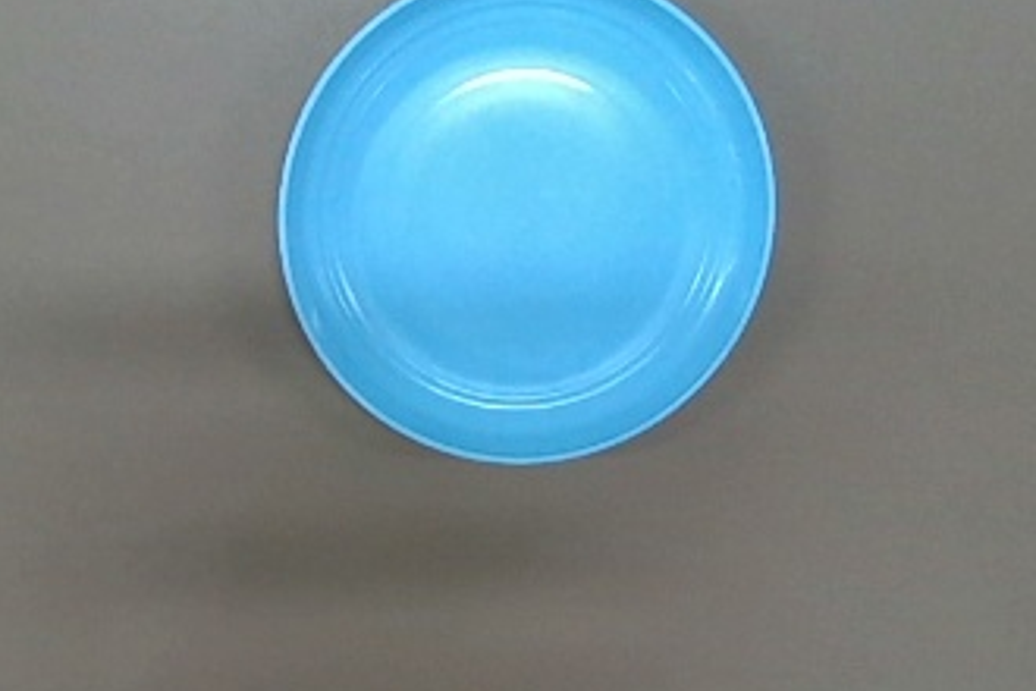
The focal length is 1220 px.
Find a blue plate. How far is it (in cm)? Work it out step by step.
Pixel: (525, 199)
Opposite edges: (280, 212), (773, 212)
Size in the image = 773 - 280 = 493 px
Physical size: about 19.5 cm
Distance from the camera = focal length * physical size / size in the image = 1220 * 19.5 / 493 = 48.3 cm
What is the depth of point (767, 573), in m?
0.56
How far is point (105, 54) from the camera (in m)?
0.48
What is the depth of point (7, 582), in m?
0.56
